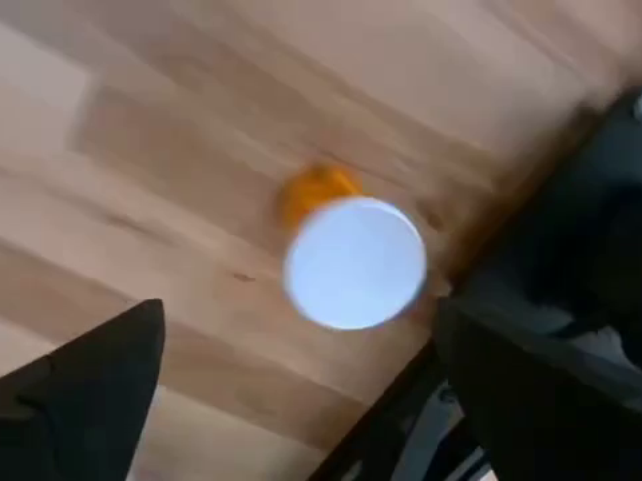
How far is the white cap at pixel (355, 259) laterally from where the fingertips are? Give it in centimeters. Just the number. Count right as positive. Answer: 2
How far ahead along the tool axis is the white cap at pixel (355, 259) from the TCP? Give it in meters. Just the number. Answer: 0.04
